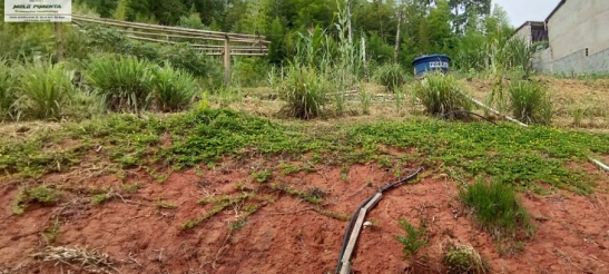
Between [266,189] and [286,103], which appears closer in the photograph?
[266,189]

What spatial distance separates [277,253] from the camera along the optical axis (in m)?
1.51

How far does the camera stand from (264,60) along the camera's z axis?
991 centimetres

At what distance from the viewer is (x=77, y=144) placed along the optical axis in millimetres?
2174

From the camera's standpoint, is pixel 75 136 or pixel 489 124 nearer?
pixel 75 136

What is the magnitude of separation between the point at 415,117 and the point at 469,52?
7.55m

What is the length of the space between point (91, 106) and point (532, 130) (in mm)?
3227

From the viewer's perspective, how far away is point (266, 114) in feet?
11.4

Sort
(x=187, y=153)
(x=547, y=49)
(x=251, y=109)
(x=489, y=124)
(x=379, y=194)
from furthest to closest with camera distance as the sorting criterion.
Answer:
(x=547, y=49) → (x=251, y=109) → (x=489, y=124) → (x=187, y=153) → (x=379, y=194)

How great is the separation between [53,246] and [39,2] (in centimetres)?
319

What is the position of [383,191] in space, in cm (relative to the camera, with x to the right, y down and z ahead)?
(39, 26, 186)

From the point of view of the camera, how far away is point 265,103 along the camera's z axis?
13.1ft

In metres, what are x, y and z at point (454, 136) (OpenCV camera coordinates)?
(1.05, 0.00, 2.58)

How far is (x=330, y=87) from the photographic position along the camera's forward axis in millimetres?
3730

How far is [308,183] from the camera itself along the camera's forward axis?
1.94 metres

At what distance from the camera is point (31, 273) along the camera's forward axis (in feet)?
4.51

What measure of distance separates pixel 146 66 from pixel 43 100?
911mm

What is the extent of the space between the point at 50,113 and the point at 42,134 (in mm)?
503

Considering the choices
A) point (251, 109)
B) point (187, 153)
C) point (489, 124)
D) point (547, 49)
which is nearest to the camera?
point (187, 153)

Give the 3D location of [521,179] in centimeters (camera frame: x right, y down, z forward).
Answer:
(115, 23, 193)

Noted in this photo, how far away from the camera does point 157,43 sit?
7.52m

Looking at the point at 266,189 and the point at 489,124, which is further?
the point at 489,124

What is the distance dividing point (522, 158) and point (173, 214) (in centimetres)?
191
